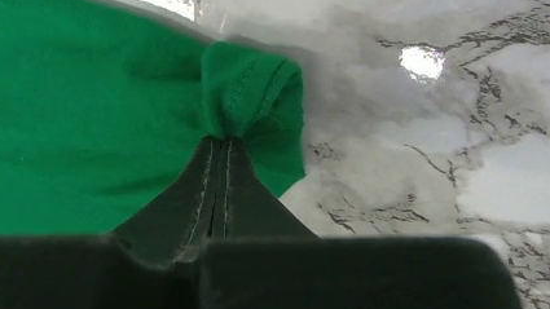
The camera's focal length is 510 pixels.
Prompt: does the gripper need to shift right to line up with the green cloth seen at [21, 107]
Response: No

